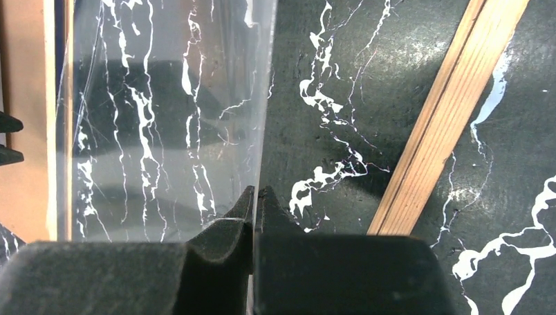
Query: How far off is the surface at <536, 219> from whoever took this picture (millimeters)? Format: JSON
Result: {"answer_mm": 155}
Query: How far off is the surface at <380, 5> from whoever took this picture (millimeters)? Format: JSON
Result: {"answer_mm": 163}
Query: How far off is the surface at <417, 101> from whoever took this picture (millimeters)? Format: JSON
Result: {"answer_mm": 166}
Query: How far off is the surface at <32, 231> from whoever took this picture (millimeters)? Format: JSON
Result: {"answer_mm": 393}
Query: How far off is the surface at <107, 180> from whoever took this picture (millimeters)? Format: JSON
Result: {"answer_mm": 303}
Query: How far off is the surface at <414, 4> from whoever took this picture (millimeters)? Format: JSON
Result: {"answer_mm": 156}
